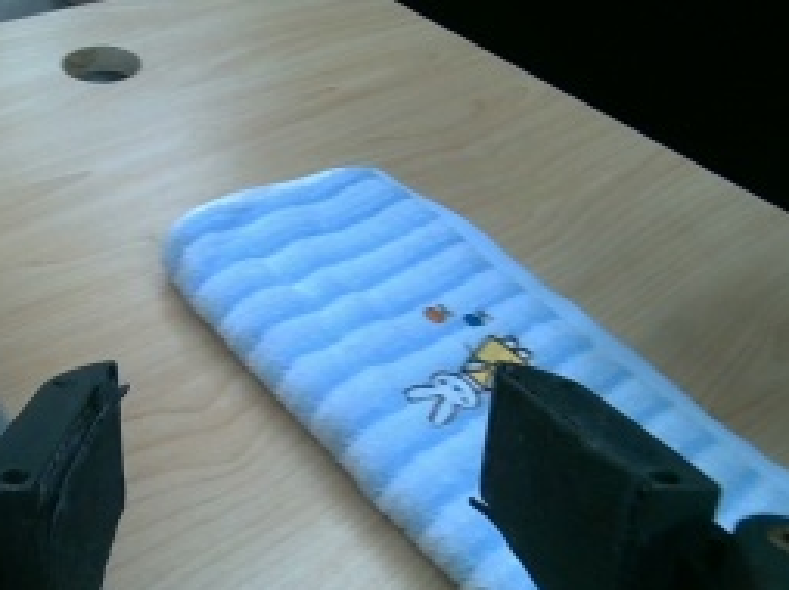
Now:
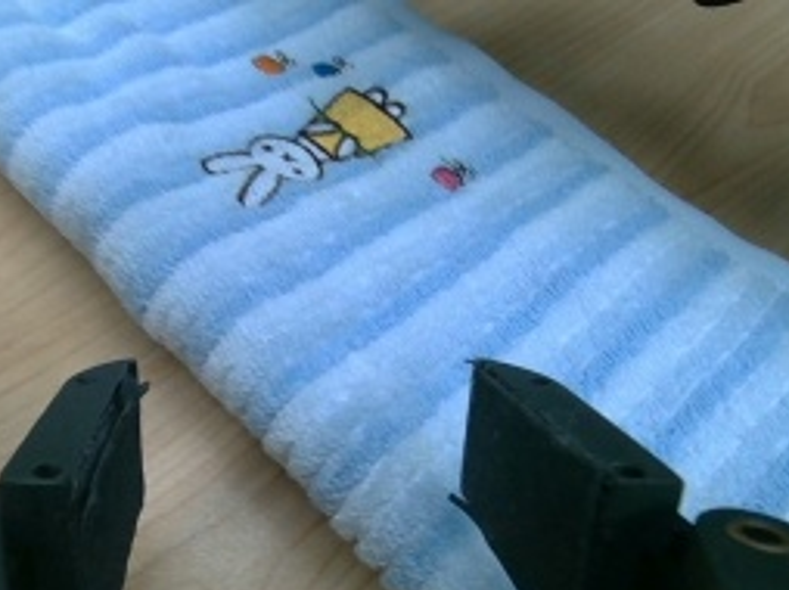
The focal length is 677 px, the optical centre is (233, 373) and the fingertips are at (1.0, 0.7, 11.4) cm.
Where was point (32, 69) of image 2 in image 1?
[289, 322]
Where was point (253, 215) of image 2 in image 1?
[442, 432]
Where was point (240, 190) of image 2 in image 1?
[430, 413]
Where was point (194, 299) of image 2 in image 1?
[415, 491]
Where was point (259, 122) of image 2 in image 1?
[435, 361]
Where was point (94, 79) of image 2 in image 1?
[328, 328]
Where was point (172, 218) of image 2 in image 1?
[394, 434]
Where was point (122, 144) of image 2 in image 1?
[358, 381]
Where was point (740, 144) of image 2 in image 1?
[770, 374]
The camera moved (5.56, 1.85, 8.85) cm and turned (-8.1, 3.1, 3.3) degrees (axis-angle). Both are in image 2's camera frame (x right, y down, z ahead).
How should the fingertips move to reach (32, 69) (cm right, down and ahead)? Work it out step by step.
In image 1: (289, 322)
Lens distortion: small
Corrected for the turn = (289, 322) rotated by (8.1, -3.1, -3.3) degrees = (247, 222)
Parallax in x = 247 - 32 = 215 px
Pixels from centre = 247 - 233 = 14 px
Depth = (focal length · move right - pixels from centre · move ahead) / parallax = (677 · 5.56 - 14 · 8.85) / 215 = (3764.12 - 123.9) / 215 = 3640.22 / 215 = 16.9 cm
Right of the camera = (x - centre x) · depth / focal length = (32 - 233) · 16.9 / 677 = -5.0 cm
Down from the camera = (y - centre y) · depth / focal length = (69 - 373) · 16.9 / 677 = -7.6 cm
Offset = (right, down, depth) - fingertips = (-5.0, -7.6, 16.9) - (1.0, 0.7, 11.4) = (-6.0, -8.3, 5.5) cm
Would closing now pinch that exact spot? no
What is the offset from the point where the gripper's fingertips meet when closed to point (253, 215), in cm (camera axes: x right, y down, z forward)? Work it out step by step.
In image 1: (442, 432)
Lens distortion: small
Corrected for the turn = (442, 432) rotated by (8.1, -3.1, -3.3) degrees = (403, 325)
Parallax in x = 403 - 253 = 150 px
Pixels from centre = 403 - 233 = 170 px
Depth = (focal length · move right - pixels from centre · move ahead) / parallax = (677 · 5.56 - 170 · 8.85) / 150 = (3764.12 - 1504.5) / 150 = 2259.62 / 150 = 15.1 cm
Right of the camera = (x - centre x) · depth / focal length = (253 - 233) · 15.1 / 677 = 0.4 cm
Down from the camera = (y - centre y) · depth / focal length = (215 - 373) · 15.1 / 677 = -3.5 cm
Offset = (right, down, depth) - fingertips = (0.4, -3.5, 15.1) - (1.0, 0.7, 11.4) = (-0.6, -4.2, 3.7) cm
Would closing now pinch that exact spot? no
